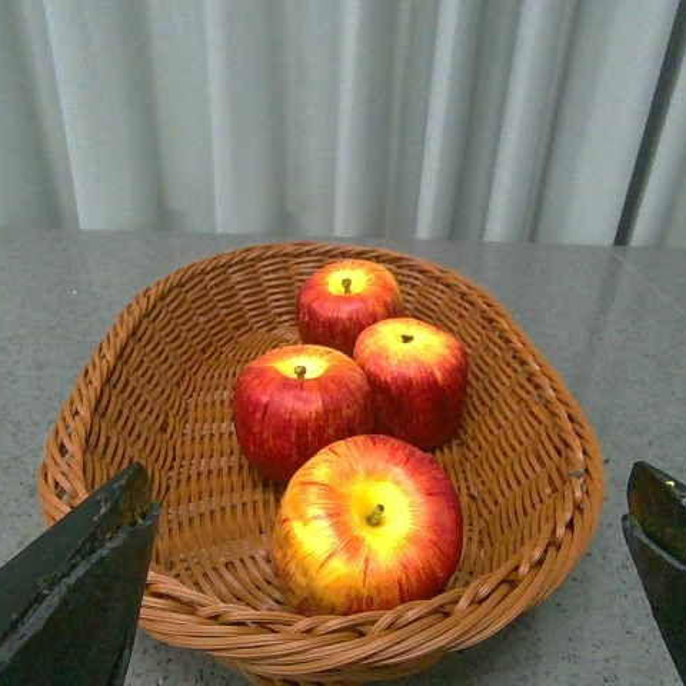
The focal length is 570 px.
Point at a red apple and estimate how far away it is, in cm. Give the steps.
Location: (412, 363)
Opposite edges: (358, 363), (464, 399)
Size in the image = √((464 − 358)² + (399 − 363)²) = 112 px
Actual size ≈ 6.1 cm
Distance from the camera = focal length × actual size / size in the image = 570 × 6.1 / 112 = 31.0 cm
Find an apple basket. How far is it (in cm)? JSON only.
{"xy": [149, 403], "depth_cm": 32.1}
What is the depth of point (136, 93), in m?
0.625
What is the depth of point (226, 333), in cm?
42.1
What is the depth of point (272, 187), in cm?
67.3
